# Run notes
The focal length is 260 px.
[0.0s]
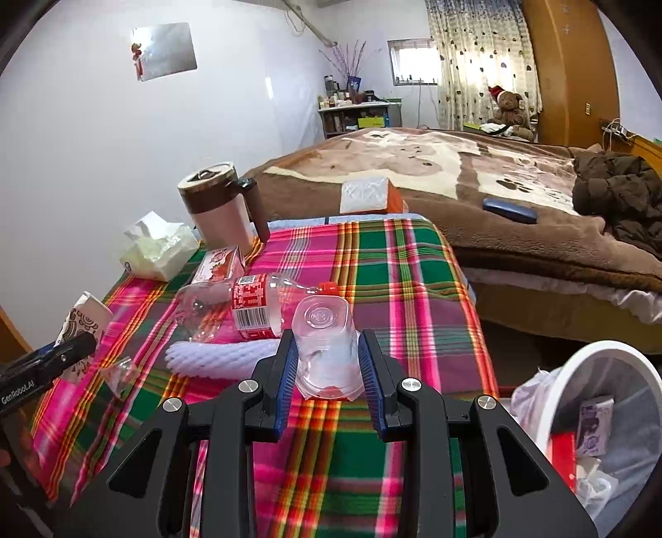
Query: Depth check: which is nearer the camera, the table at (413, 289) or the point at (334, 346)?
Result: The point at (334, 346).
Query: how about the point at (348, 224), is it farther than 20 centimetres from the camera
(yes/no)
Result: Yes.
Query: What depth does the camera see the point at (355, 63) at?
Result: ~190.4 centimetres.
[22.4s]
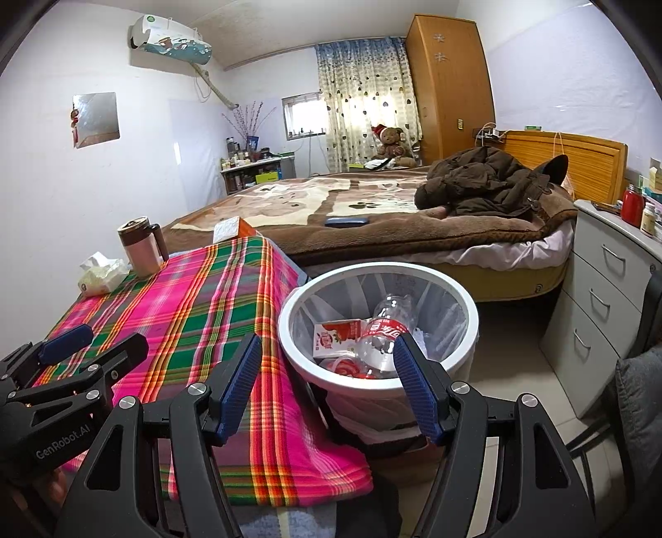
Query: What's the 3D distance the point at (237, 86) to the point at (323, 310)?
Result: ~314.9 centimetres.
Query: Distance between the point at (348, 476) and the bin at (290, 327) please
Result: ~18.1 centimetres.
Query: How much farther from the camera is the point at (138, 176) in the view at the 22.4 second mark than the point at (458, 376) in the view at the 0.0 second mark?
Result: 120.2 centimetres.
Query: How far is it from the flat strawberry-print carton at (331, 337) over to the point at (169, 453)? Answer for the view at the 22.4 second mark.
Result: ~24.1 centimetres.
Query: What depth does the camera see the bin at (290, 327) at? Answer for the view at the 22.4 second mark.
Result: ~29.9 centimetres.
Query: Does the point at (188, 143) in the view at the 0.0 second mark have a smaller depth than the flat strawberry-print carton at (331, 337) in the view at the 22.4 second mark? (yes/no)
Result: No.
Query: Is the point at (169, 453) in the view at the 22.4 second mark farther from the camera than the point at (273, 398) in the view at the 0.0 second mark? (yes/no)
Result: Yes.
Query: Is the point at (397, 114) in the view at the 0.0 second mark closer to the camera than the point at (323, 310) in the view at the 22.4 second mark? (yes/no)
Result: No.
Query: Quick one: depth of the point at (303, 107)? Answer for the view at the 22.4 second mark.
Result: ~240.2 centimetres.
